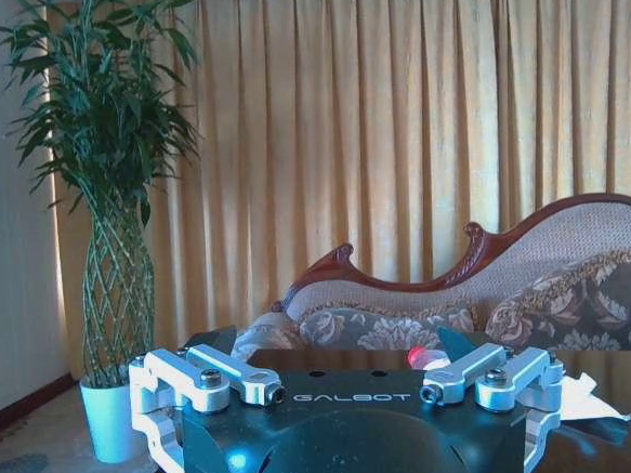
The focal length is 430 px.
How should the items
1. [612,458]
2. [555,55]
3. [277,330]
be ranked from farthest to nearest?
[555,55] > [277,330] > [612,458]

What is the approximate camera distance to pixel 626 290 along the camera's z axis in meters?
1.51

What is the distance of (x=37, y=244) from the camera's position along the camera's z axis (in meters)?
2.47

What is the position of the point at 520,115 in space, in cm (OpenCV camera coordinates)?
(112.2, -66.5, 232.0)

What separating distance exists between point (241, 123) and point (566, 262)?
1.81m

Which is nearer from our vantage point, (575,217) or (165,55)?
(575,217)

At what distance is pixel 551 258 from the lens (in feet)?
5.69

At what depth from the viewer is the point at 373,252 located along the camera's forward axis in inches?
96.27

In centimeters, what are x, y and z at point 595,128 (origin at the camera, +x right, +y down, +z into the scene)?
(152.4, -58.9, 229.3)

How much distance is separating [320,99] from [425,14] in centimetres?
73.2

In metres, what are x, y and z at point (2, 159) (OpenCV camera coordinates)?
(-1.669, -0.410, 2.258)

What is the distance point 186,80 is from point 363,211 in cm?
129.5

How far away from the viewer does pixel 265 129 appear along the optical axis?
247.5cm

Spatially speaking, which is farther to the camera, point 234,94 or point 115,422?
point 234,94

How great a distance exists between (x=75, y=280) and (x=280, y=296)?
1270 mm

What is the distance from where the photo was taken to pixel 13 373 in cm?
228.1

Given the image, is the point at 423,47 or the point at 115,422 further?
the point at 423,47

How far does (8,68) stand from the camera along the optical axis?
2.28 metres

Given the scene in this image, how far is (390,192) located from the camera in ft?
7.87

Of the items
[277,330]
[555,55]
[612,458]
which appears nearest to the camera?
[612,458]

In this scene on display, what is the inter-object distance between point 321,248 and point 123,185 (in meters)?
1.11

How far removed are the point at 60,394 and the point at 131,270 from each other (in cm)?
126.8

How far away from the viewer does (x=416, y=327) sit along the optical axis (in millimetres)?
1647
